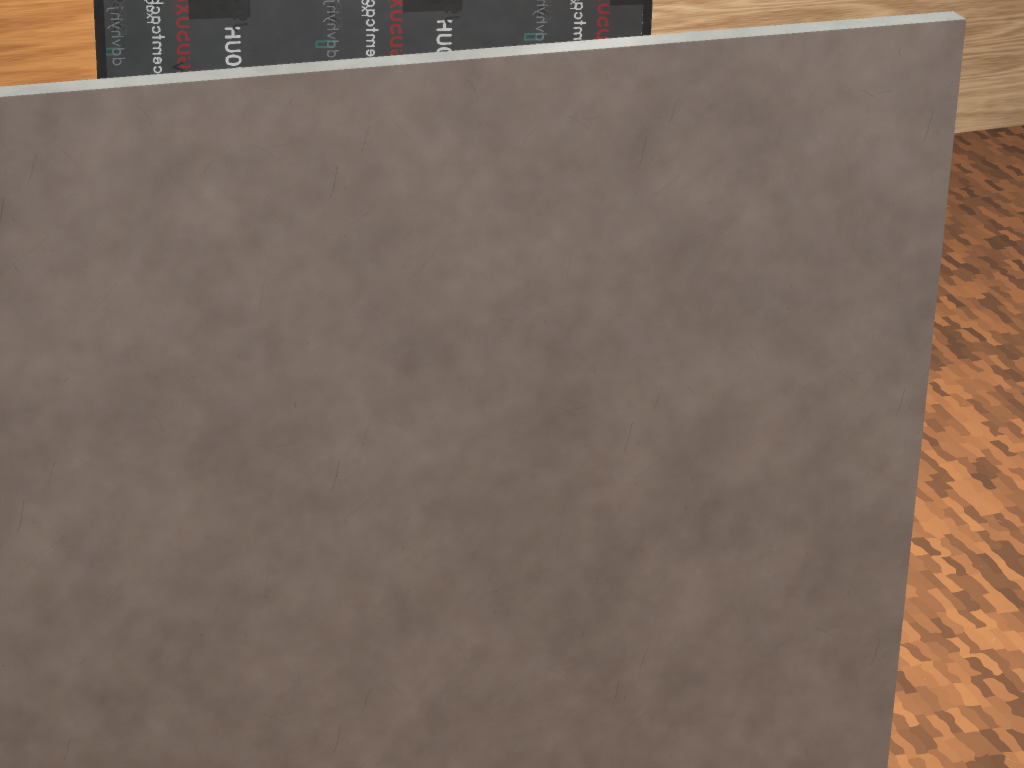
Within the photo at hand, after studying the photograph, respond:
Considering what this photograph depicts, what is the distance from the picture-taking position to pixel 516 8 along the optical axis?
2384 mm

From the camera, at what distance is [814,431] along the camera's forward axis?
1.908m

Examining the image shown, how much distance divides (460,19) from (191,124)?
2.527 feet

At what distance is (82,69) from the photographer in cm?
437.7

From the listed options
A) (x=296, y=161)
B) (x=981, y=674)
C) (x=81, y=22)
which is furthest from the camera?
(x=81, y=22)

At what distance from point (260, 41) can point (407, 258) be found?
2.220ft

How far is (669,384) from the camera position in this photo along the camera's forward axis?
1848 mm

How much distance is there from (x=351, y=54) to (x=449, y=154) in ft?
2.249

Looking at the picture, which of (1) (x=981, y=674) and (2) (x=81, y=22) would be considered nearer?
(1) (x=981, y=674)

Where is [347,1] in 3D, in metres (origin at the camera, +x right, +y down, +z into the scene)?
(-0.154, -0.357, 2.350)

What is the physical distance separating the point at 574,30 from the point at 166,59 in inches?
15.27

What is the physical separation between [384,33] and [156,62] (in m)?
0.215

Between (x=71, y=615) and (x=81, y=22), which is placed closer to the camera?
(x=71, y=615)

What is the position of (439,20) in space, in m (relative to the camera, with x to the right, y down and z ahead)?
(-0.068, -0.343, 2.375)

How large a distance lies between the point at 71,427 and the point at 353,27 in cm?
76.2

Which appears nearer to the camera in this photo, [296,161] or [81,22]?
[296,161]

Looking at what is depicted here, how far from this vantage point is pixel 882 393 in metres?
1.913

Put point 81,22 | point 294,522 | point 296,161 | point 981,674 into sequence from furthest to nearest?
point 81,22
point 981,674
point 294,522
point 296,161

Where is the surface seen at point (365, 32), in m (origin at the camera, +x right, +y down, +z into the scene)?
(-0.138, -0.330, 2.366)

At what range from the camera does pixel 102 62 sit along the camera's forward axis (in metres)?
2.331

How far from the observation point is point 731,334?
1.847 m

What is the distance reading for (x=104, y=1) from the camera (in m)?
2.306

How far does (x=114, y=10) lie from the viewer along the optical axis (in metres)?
2.312
